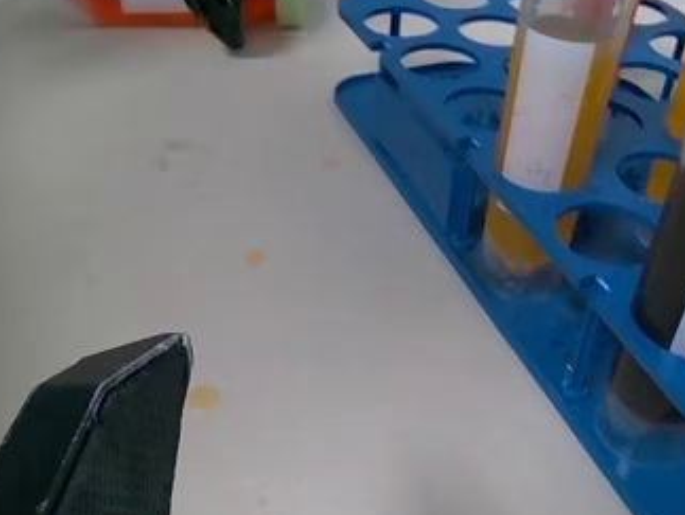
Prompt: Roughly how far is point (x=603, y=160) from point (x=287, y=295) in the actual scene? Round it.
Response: ~11 cm.

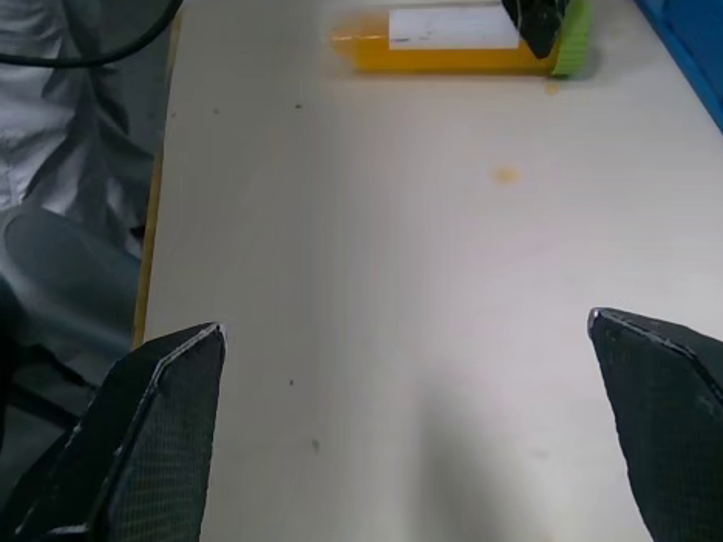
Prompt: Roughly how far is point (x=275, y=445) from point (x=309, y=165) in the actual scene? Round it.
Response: ~12 cm.

